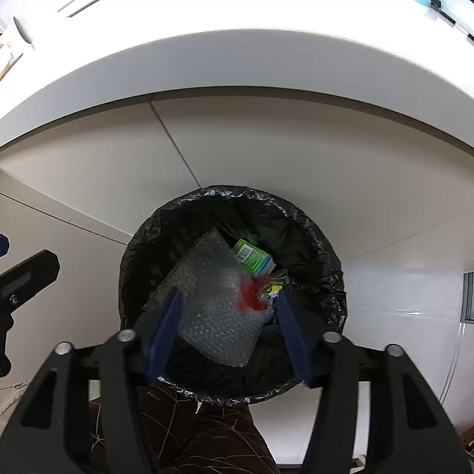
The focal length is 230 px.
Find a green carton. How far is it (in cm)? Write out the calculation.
Pixel: (252, 257)
Edges: (233, 247), (271, 271)
Size in pixels = √((271 − 233)² + (271 − 247)²) = 45 px
True size ≈ 8.6 cm
Depth = focal length × true size ÷ size in pixels = 230 × 8.6 ÷ 45 = 44.0 cm
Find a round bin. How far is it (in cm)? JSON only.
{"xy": [321, 248], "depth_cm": 24.9}
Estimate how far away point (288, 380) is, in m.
0.22
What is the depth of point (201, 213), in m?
0.31
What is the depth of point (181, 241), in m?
0.34
